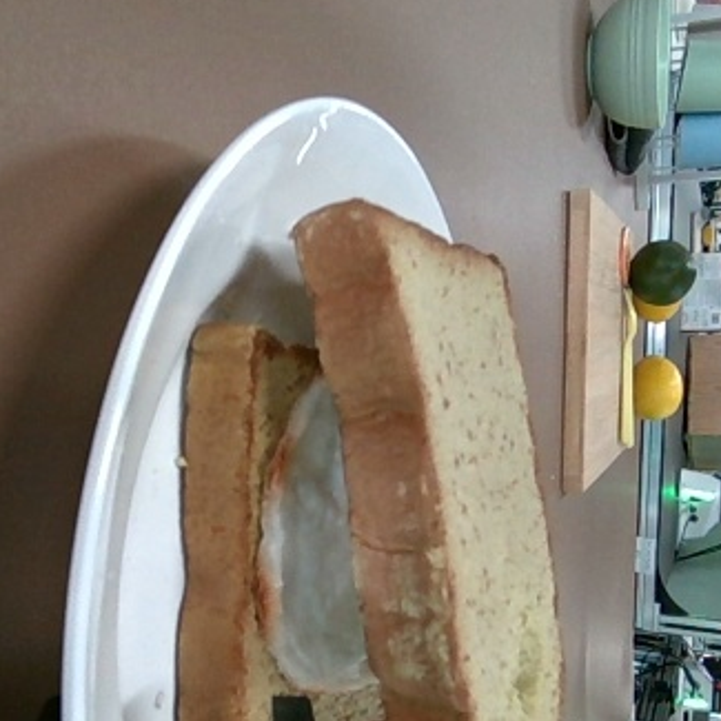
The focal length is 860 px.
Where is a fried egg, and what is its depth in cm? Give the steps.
Location: (311, 544)
Edges: (289, 422), (326, 692)
Span in the image = sqrt((326 - 289)^2 + (692 - 422)^2) = 273 px
Physical span ≈ 6.3 cm
Distance from the camera = focal length * physical span / span in the image = 860 * 6.3 / 273 = 19.8 cm
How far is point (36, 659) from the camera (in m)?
0.160
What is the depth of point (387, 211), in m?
0.171
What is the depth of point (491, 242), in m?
0.450
